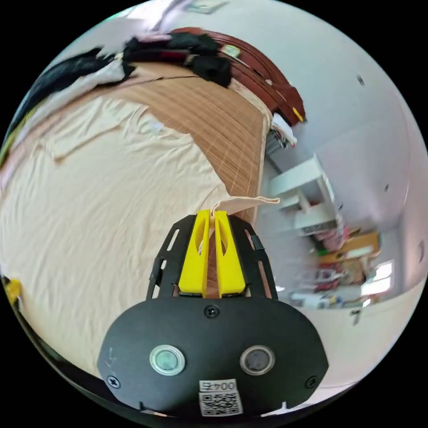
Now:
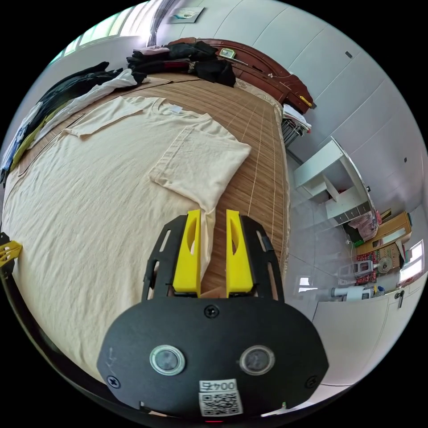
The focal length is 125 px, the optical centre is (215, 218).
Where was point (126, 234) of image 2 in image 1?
[114, 280]
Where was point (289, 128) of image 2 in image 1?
[274, 138]
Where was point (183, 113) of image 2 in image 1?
[163, 131]
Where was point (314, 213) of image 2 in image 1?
[282, 221]
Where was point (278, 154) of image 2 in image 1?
[254, 182]
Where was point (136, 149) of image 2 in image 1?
[111, 186]
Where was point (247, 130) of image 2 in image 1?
[228, 154]
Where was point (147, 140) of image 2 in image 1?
[122, 173]
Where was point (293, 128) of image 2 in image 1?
[278, 139]
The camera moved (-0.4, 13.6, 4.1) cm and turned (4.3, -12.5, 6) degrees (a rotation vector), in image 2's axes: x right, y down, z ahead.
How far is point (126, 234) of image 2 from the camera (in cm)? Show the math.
In image 1: (114, 280)
Lens distortion: too large to triangulate
Depth ~ 17.5 cm
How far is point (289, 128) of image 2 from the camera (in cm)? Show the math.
In image 1: (274, 138)
Lens distortion: too large to triangulate
Depth ~ 124.0 cm
